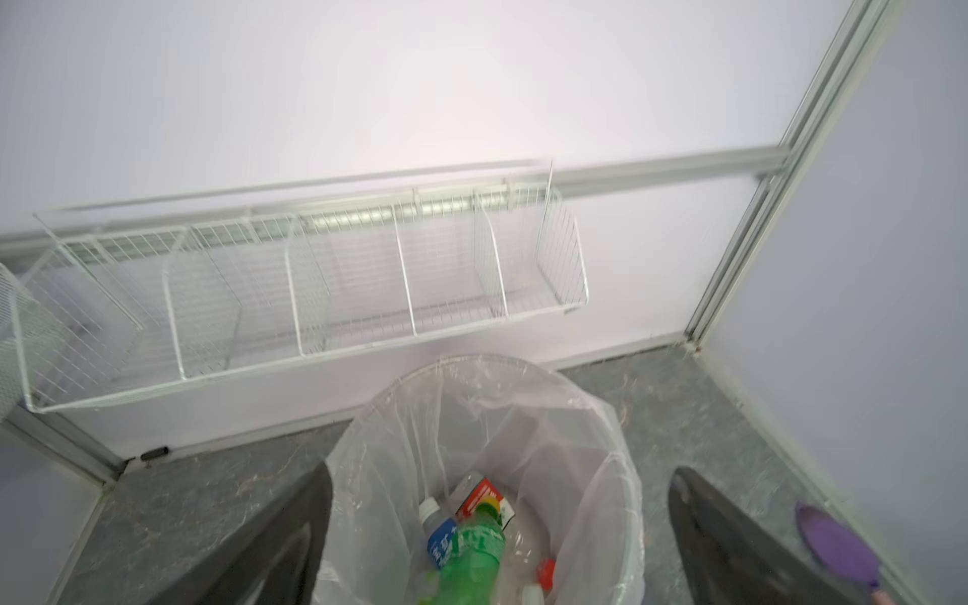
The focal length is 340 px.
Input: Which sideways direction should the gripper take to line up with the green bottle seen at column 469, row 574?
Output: left
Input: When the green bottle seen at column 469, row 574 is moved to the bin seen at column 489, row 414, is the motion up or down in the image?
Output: up
